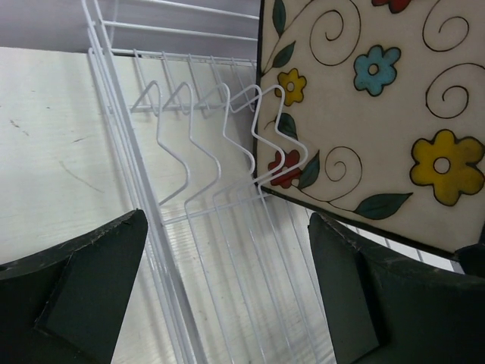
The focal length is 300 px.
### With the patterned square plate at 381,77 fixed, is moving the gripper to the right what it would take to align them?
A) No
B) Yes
B) Yes

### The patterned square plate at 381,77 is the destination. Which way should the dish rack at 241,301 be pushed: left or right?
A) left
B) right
B) right

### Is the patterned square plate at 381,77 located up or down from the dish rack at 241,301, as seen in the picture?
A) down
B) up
B) up

